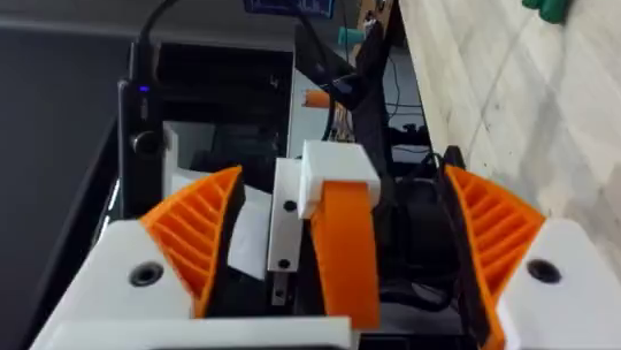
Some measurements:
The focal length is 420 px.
**Question:** What's the camera's distance to the spot at pixel (273, 27)?
**Answer:** Roughly 2.78 metres

**Question:** depth of the spot at pixel (466, 143) relative to the spot at pixel (315, 269), how much more
**Answer:** Roughly 0.19 metres

**Question:** Please tell me the depth of the spot at pixel (75, 35) as seen from the camera.
**Answer:** Roughly 2.78 metres

**Question:** Find the distance between the spot at pixel (107, 45) and the camera.
**Answer:** Roughly 2.77 metres

**Question:** The spot at pixel (252, 46) or the spot at pixel (476, 161): which one is farther away from the camera?
**Answer:** The spot at pixel (252, 46)

